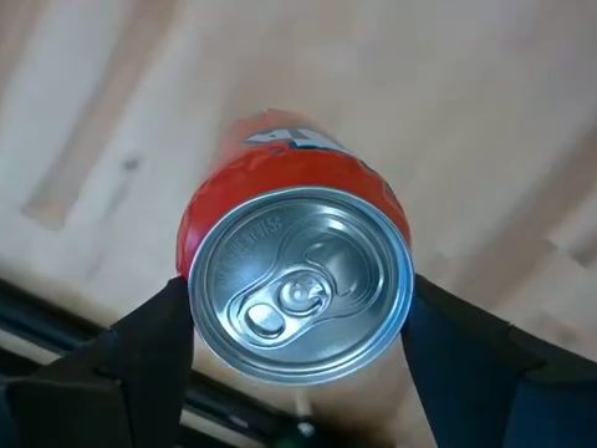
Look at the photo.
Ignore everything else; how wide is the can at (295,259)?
Somewhere near 0.058 m.
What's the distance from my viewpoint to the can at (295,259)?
I'd say 0.092 m.
